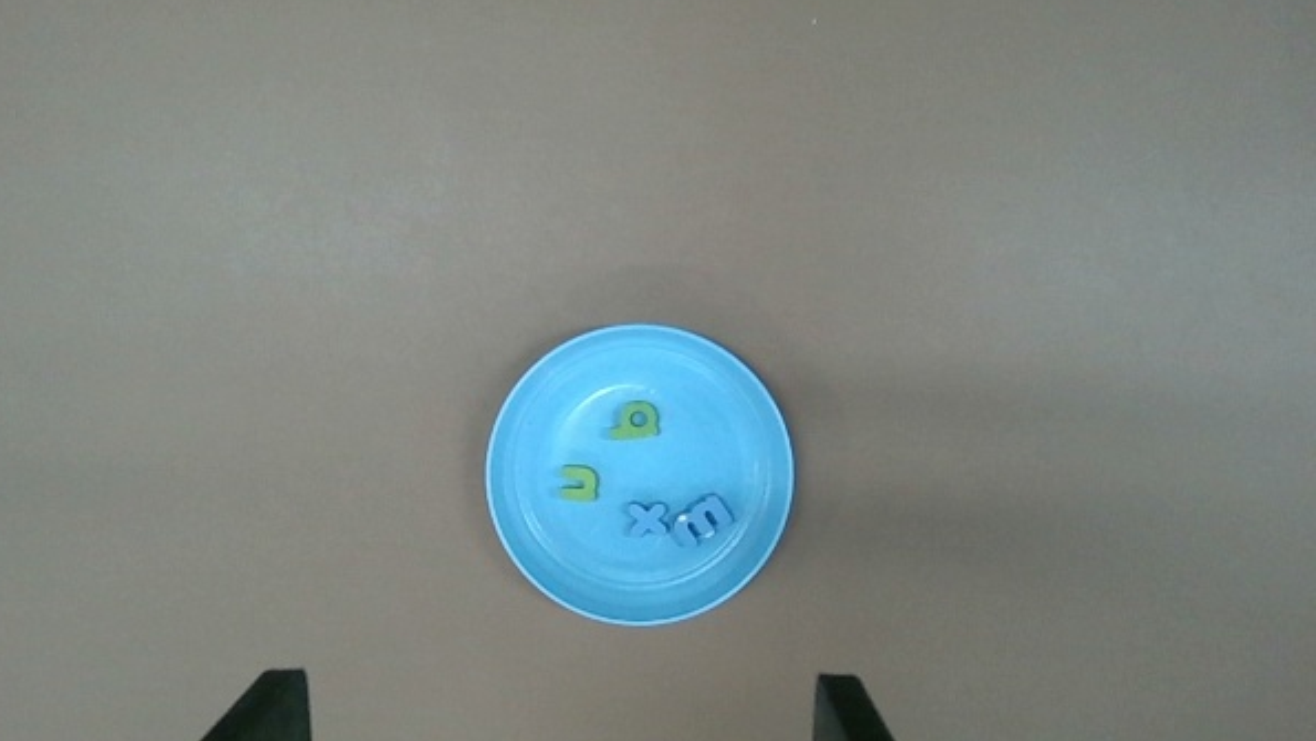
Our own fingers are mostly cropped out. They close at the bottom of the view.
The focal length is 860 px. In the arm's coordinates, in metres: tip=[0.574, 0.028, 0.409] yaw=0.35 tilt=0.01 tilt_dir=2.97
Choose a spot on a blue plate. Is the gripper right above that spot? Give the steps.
Blue plate: pixel (640, 465)
Going straight down, the gripper lands at: (608, 441)
Offset right in the picture ≈ 0.021 m
Offset up in the picture ≈ -0.016 m
Picture right, in the arm's axes = (cos(yaw), sin(yaw)) = (cos(0.35), sin(0.35)) = (0.939, 0.343)
Picture up, in the arm's axes = (-sin(yaw), cos(yaw)) = (-0.343, 0.939)
Move = offset right * picture right + offset up * picture up = 0.021 * (0.939, 0.343) + (-0.016) * (-0.343, 0.939) = (0.025, -0.008) m
New position = tip + move = (0.574, 0.028) + (0.025, -0.008) = (0.599, 0.020) m
Distance to move = sqrt(0.025^2 + (-0.008)^2) = 0.026 m
Lined up (within 0.02 m)? 0.026 >= 0.02, so no
